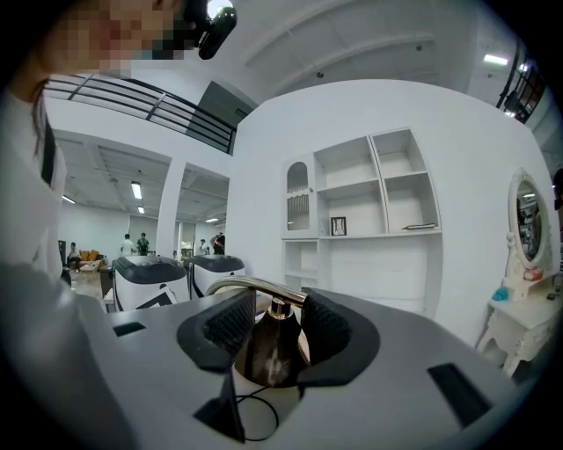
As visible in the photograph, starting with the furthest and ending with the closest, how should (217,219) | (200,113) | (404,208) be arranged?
(217,219)
(200,113)
(404,208)

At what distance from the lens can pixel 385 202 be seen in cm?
60.2

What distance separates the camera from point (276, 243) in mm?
1357

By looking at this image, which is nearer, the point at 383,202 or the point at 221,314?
the point at 221,314

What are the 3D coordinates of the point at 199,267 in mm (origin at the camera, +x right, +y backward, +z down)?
(-785, -1117, 431)

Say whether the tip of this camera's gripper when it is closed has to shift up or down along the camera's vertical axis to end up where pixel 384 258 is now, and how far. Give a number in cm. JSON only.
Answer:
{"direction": "down", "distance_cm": 19.2}

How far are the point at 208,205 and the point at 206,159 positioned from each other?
2.34 meters

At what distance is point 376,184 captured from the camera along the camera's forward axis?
0.69 meters

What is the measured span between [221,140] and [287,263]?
9.278 ft

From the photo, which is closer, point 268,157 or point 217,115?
point 268,157

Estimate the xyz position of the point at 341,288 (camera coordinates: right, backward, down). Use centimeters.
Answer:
(45.7, -89.5, 50.1)

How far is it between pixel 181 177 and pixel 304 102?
6.526 feet

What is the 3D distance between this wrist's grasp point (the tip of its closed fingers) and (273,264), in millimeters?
1310

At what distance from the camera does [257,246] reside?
1542mm

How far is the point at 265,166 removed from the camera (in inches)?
64.77

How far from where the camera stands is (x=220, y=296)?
8.1 centimetres

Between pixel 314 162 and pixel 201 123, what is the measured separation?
9.189ft

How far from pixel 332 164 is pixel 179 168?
2.02m

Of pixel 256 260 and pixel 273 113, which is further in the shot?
pixel 273 113

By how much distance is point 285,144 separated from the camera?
57.60 inches

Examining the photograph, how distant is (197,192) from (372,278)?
3.69 m

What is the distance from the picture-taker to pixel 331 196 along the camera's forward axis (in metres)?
0.95

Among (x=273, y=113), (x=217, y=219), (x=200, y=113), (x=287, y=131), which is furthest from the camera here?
(x=217, y=219)

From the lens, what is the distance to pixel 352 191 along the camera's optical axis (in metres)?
0.83

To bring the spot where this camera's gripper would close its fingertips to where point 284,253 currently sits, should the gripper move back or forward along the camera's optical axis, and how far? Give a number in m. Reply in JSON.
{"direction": "forward", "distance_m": 0.869}

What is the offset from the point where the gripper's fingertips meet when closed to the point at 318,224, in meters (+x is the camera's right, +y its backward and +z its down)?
(0.241, -0.723, -0.041)

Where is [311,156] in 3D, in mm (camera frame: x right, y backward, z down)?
(225, -911, -487)
